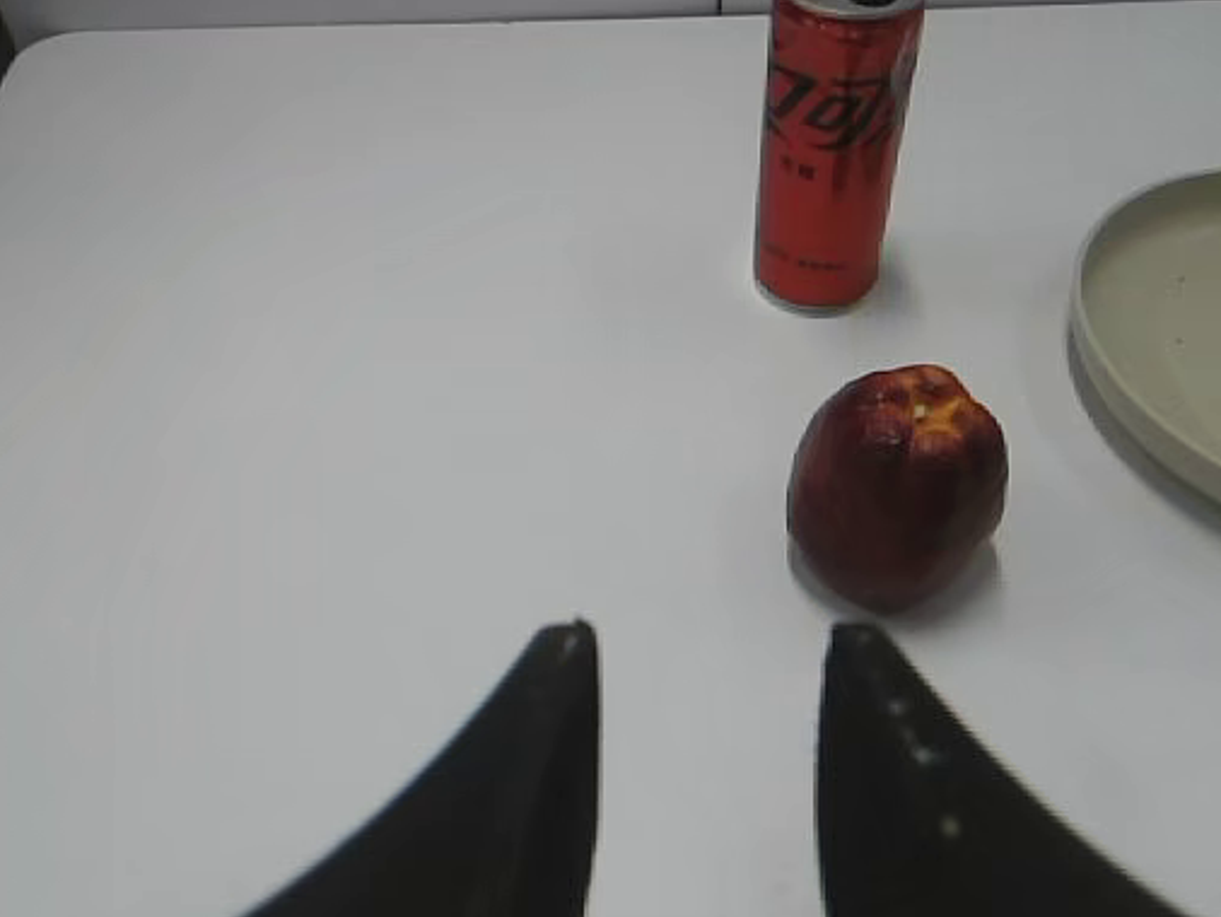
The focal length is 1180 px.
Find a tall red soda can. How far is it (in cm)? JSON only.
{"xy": [833, 126], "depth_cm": 42.9}
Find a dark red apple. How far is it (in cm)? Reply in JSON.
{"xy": [898, 488], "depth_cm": 34.1}
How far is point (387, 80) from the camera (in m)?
0.616
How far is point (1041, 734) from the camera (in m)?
0.353
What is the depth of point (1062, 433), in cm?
43.8
